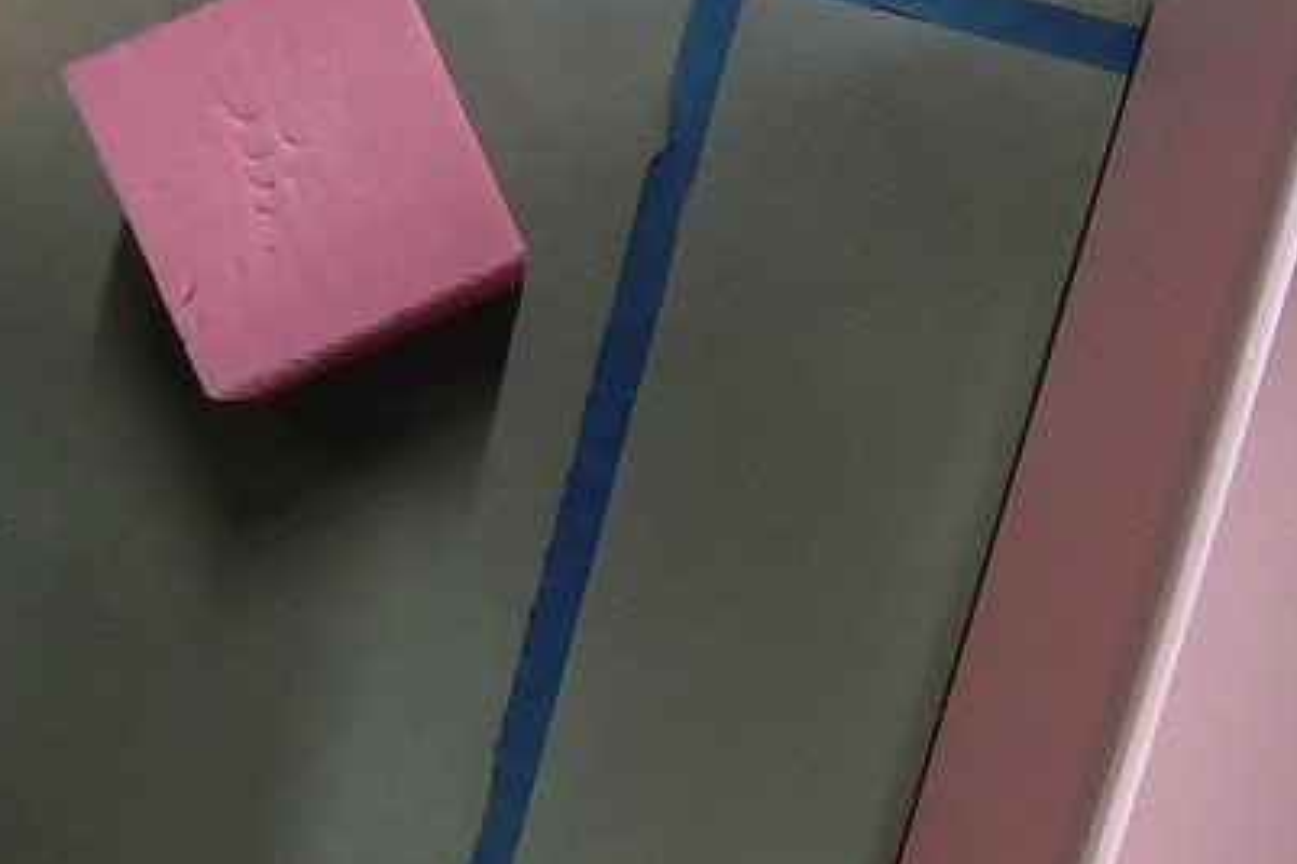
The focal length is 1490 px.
distance from camera to the resting block at (286, 144)?
Answer:
About 24.2 centimeters.
How wide is the resting block at (286, 144) where the fingers would close on it?
Answer:
About 5.6 centimeters.
